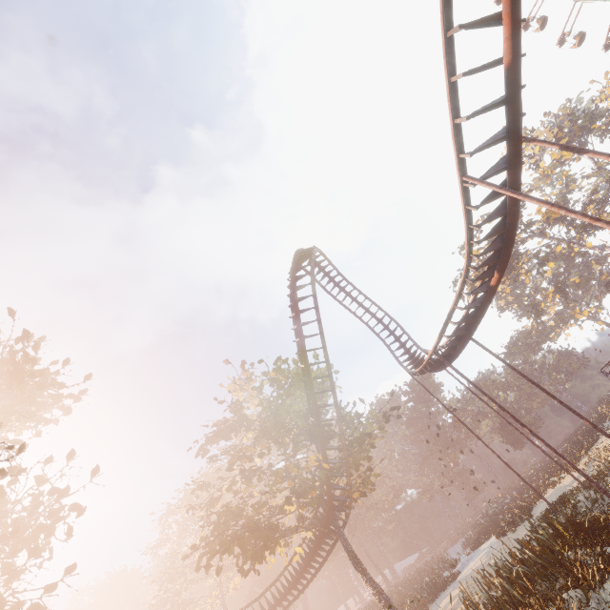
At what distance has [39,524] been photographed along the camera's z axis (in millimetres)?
10031

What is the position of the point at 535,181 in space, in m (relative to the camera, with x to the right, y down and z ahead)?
(32.05, -17.19, 42.47)

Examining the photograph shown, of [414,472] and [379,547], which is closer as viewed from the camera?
[379,547]

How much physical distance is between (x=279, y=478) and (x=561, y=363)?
66604mm

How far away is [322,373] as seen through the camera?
2548cm

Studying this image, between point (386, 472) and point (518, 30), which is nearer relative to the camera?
point (518, 30)

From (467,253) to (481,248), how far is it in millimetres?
36448

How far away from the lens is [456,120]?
8.30 m

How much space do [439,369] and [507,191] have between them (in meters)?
13.9

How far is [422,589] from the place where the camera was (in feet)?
94.1

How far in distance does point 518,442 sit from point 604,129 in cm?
6267

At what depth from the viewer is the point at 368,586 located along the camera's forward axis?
61.5 feet

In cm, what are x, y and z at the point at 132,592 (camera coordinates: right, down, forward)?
(-3733, 6201, 6581)

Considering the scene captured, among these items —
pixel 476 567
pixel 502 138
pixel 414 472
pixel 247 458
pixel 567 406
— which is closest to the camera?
pixel 502 138

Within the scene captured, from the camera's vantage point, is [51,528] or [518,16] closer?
[518,16]

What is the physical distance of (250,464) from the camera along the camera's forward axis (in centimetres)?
6438

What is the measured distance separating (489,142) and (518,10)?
271cm

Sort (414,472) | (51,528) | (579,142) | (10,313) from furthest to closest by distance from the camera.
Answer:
(414,472), (579,142), (10,313), (51,528)

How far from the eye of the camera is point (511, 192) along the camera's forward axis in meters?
8.30

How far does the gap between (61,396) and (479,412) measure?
6840cm

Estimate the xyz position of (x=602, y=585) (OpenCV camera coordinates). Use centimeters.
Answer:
(723, 682, 741)

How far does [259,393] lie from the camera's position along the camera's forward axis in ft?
76.3

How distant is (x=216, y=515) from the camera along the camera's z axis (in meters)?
19.1
